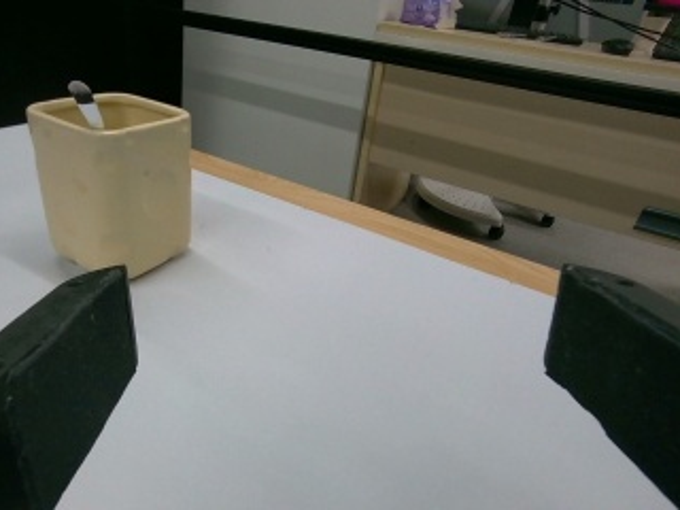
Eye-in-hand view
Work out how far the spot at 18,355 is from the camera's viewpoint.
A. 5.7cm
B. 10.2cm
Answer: A. 5.7cm
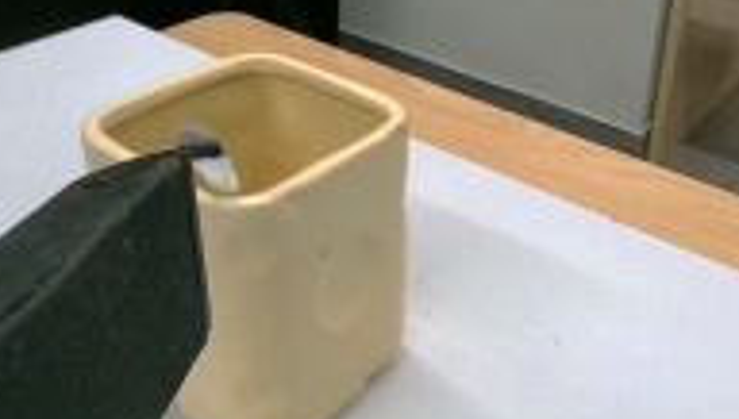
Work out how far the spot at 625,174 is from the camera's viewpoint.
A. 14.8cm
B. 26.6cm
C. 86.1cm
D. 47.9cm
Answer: D. 47.9cm
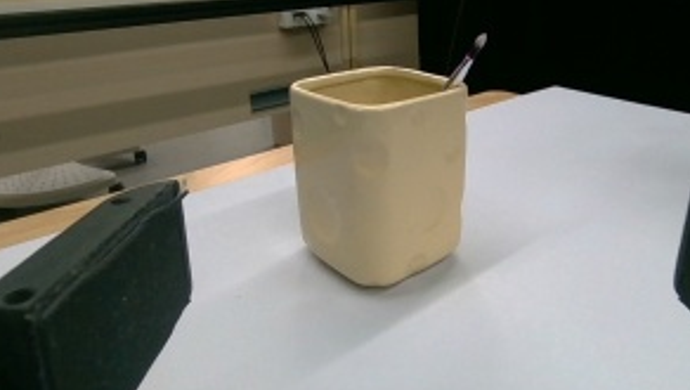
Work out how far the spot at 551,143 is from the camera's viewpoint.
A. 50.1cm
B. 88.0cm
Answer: A. 50.1cm
